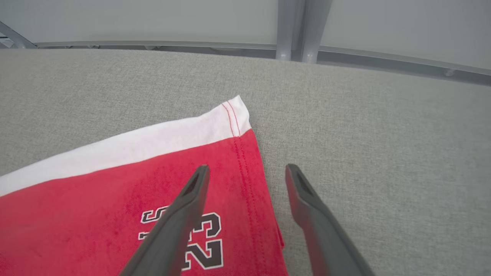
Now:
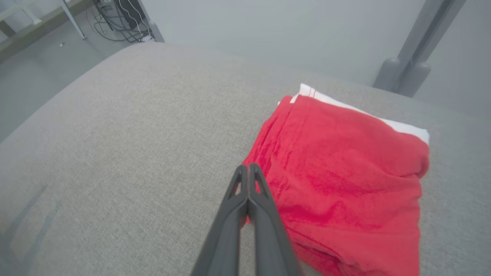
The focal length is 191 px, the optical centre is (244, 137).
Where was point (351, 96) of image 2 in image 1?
[195, 97]
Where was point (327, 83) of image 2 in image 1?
[166, 80]
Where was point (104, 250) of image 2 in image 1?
out of view
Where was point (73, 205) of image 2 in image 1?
out of view
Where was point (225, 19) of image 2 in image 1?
out of view
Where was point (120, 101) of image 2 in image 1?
out of view
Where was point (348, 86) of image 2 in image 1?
[193, 79]
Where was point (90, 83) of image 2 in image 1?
out of view
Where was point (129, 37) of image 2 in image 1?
out of view
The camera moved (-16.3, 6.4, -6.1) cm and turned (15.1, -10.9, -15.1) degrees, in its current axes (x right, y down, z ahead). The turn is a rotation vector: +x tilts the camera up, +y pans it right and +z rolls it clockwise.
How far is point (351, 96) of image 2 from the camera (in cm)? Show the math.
Same point in image 1: (195, 97)
Lens distortion: small
Without the rotation = (195, 97) rotated by (-15.1, 10.9, 15.1) degrees = (238, 142)
Shift in x = 238 − 351 = -113 px
Pixels from centre = 238 − 244 = -6 px
Depth = (focal length × move right − pixels from centre × move ahead) ÷ shift = (191 × (-16.3) − (-6) × (-6.1)) ÷ (-113) = (-3113.3 − 36.6) ÷ (-113) = -3149.9 ÷ (-113) = 27.9 cm
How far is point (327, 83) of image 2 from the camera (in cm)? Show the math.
Same point in image 1: (166, 80)
Lens distortion: small
Without the rotation = (166, 80) rotated by (-15.1, 10.9, 15.1) degrees = (218, 121)
Shift in x = 218 − 327 = -109 px
Pixels from centre = 218 − 244 = -26 px
Depth = (focal length × move right − pixels from centre × move ahead) ÷ shift = (191 × (-16.3) − (-26) × (-6.1)) ÷ (-109) = (-3113.3 − 158.6) ÷ (-109) = -3271.9 ÷ (-109) = 30.0 cm
